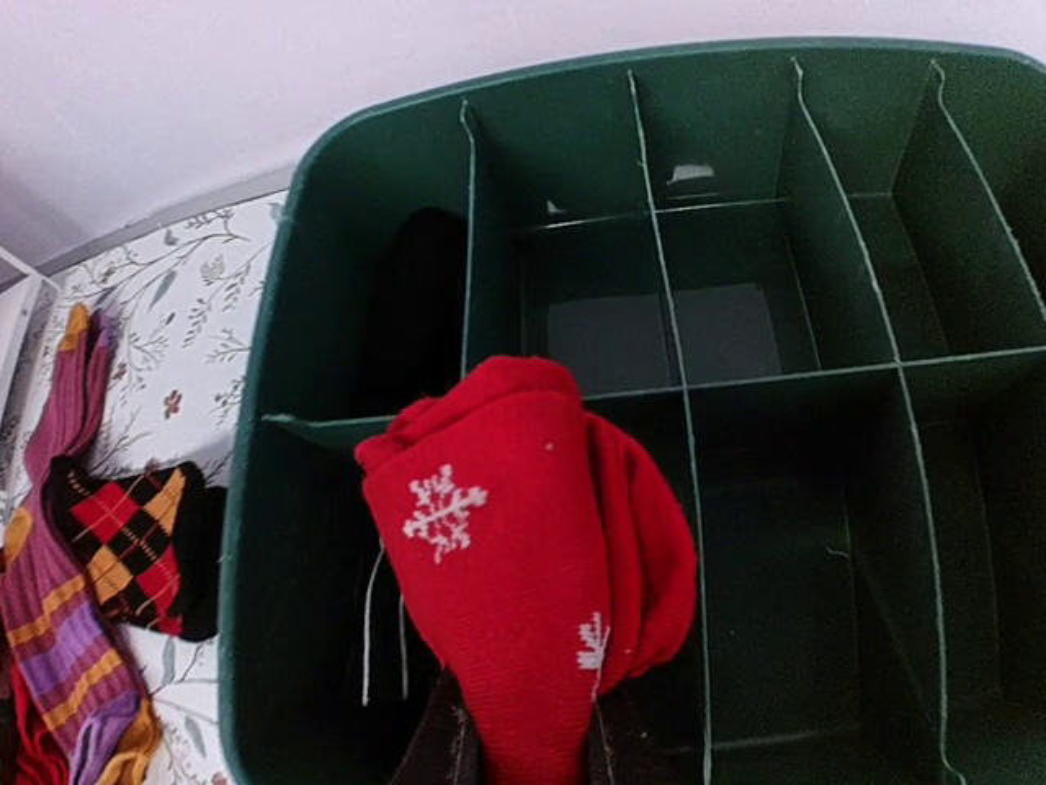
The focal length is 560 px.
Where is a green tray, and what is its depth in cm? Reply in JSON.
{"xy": [775, 246], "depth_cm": 21.9}
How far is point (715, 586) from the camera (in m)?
0.180
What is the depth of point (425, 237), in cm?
22.5
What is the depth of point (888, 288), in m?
0.198
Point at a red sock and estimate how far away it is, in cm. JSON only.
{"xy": [492, 515], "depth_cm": 8.1}
